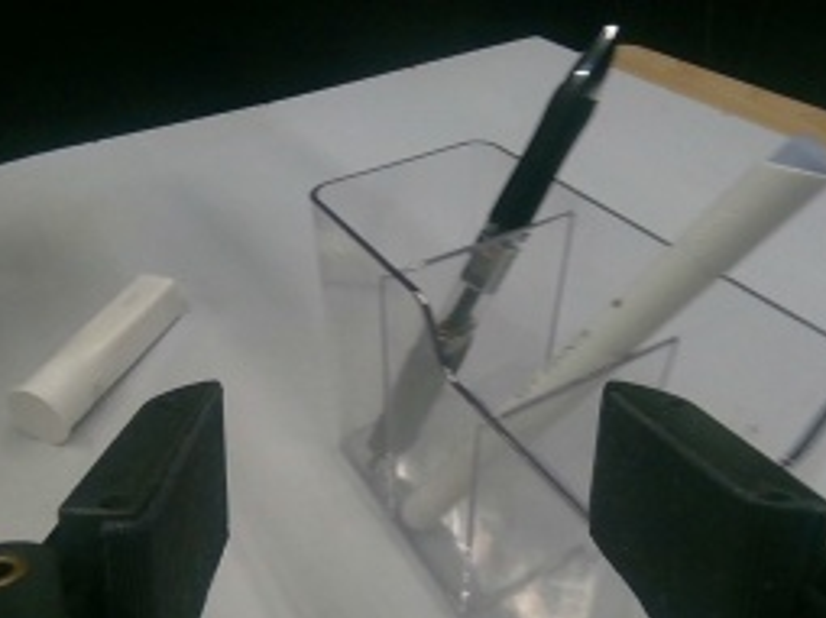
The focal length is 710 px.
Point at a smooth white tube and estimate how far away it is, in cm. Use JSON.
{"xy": [56, 396], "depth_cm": 26.2}
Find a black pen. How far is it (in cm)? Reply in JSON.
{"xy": [568, 111], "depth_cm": 17.7}
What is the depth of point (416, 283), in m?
0.176
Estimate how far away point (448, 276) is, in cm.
18.1
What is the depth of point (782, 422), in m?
0.152
